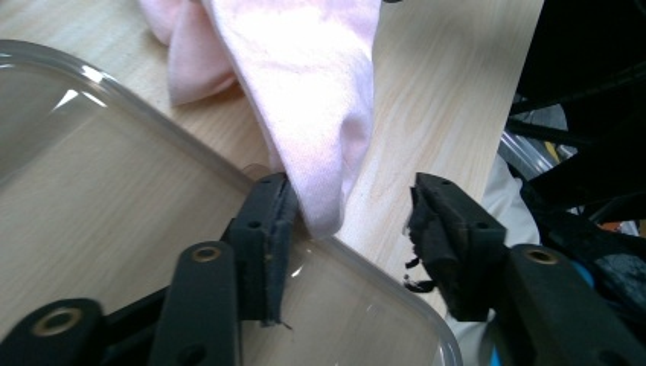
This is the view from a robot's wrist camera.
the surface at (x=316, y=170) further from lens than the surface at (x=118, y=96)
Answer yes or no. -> no
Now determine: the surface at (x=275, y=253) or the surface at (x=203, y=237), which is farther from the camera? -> the surface at (x=203, y=237)
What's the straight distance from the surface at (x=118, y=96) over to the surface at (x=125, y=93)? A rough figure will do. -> around 3 millimetres
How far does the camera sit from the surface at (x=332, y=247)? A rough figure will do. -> around 150 millimetres
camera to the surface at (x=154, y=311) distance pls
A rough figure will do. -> around 64 millimetres
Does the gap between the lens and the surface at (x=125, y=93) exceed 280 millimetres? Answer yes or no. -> no
